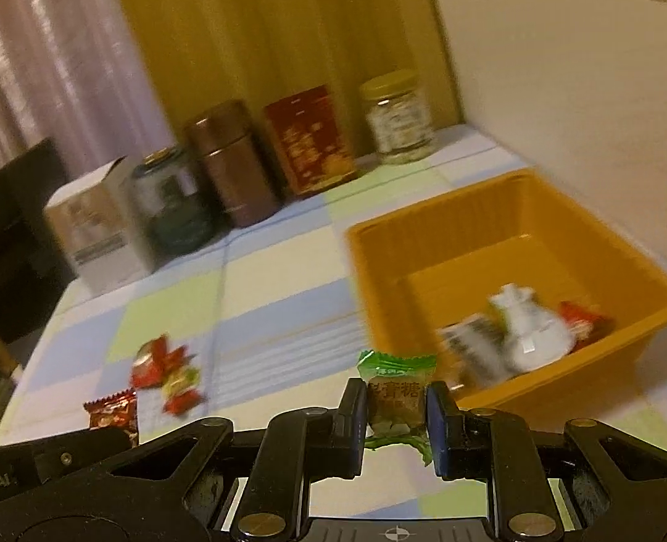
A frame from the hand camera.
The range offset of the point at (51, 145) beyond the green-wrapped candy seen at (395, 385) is 89 cm.
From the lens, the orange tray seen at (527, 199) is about 45 cm away.
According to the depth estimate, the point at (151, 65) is 69 cm from the camera.
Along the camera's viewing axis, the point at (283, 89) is 75 cm out.
